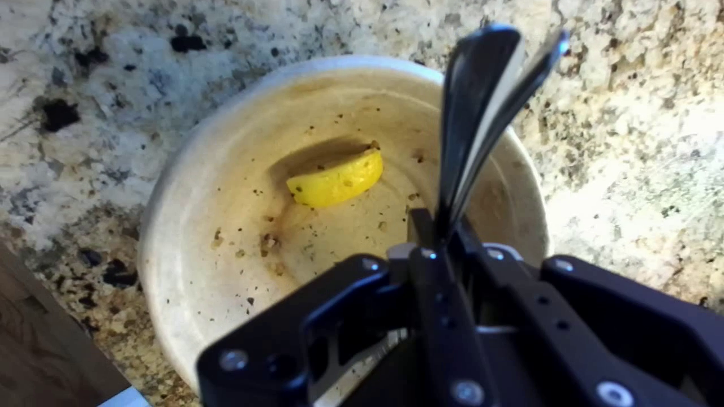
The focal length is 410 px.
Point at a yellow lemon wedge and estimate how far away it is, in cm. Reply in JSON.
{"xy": [339, 178], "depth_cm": 23.3}
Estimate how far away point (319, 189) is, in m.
0.234
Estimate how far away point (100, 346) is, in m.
0.265
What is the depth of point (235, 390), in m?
0.078
